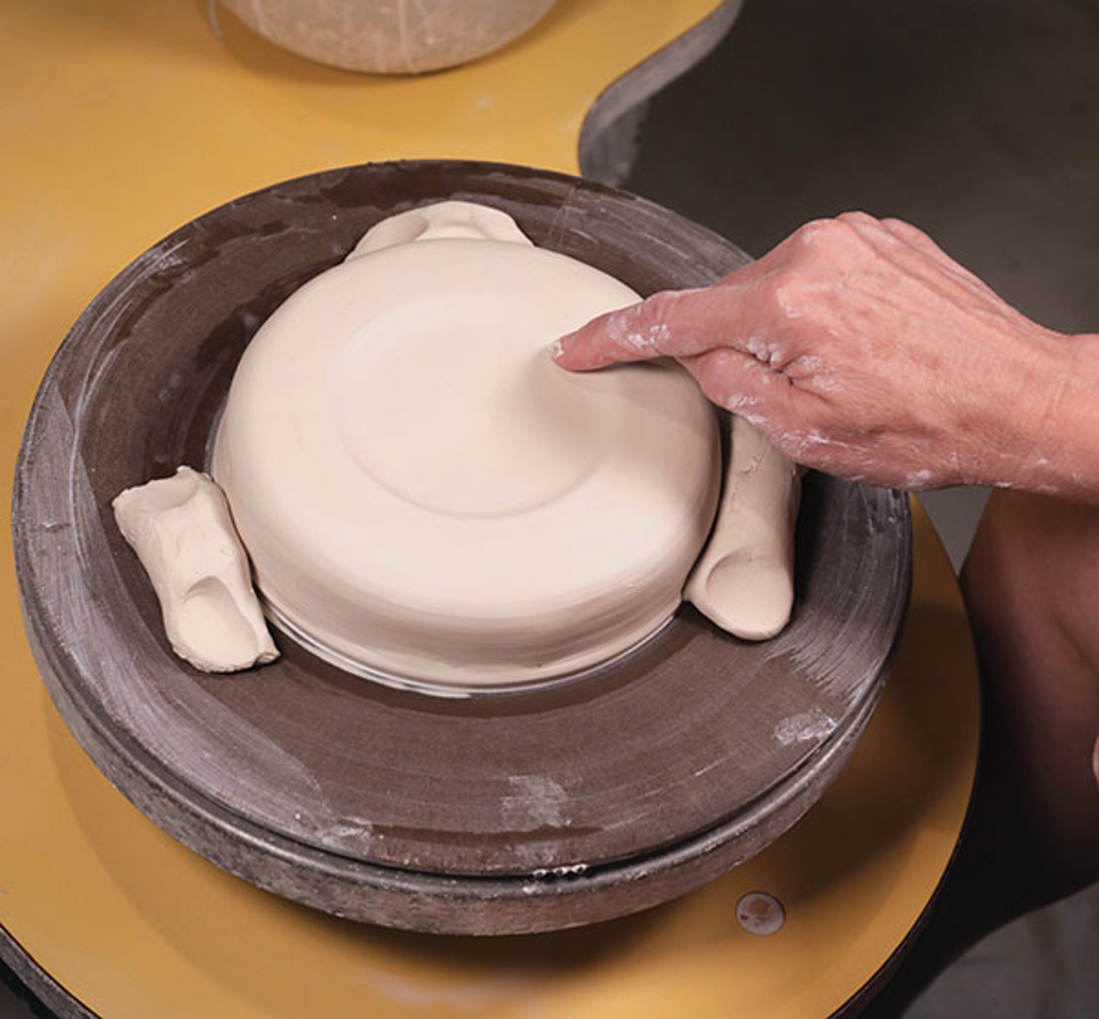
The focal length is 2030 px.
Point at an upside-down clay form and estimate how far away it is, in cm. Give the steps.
Location: (462, 460)
Edges: (257, 336), (678, 600)
Apparent size = sqrt((678 - 257)^2 + (600 - 336)^2) = 497 px
Real size: about 18.0 cm
Distance from the camera = focal length * real size / apparent size = 2030 * 18.0 / 497 = 73.5 cm
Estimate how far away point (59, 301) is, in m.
0.936
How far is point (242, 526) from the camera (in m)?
0.743
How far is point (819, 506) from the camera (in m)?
0.792
